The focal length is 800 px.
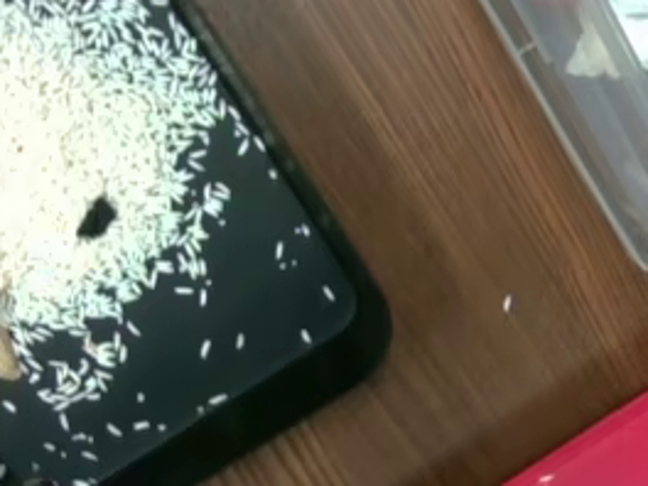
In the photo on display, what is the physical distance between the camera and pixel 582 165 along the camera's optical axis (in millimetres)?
315

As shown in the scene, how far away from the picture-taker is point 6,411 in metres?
0.33

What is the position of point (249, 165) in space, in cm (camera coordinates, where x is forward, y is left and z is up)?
(31.4, 2.7, 2.9)

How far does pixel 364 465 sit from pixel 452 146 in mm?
138

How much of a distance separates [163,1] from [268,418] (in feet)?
0.54

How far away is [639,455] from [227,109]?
0.23m

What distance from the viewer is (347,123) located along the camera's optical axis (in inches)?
12.35

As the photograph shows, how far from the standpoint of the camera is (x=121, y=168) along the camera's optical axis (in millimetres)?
314

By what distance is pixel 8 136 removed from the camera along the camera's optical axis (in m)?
0.31

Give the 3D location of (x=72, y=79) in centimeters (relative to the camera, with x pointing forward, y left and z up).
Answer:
(30.9, 8.9, 5.9)

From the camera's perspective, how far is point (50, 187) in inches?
12.38

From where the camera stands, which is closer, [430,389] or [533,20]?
[533,20]

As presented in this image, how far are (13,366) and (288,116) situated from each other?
0.462ft

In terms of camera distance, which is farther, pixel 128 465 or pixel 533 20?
pixel 128 465

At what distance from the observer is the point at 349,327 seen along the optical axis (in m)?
0.32

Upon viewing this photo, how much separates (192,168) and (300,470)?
13.0 cm

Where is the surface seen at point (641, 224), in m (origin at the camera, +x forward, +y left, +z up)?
(0.318, -0.133, 0.008)

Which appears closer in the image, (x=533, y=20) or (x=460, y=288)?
(x=533, y=20)

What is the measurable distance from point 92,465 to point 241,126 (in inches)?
5.74

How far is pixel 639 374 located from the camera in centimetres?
33.2

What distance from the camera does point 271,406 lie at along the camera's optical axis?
0.33 meters
